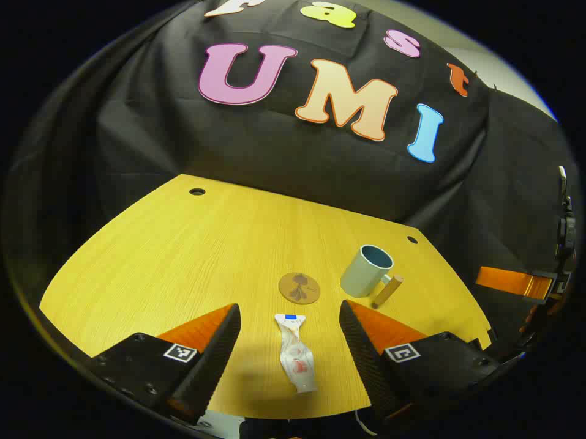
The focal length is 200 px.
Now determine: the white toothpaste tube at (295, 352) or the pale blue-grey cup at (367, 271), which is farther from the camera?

pale blue-grey cup

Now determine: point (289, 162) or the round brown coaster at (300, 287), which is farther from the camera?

point (289, 162)

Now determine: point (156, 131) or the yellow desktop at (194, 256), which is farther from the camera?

point (156, 131)

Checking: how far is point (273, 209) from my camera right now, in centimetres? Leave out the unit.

60.9

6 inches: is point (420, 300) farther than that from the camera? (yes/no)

Yes

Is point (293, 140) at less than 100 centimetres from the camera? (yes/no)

Yes

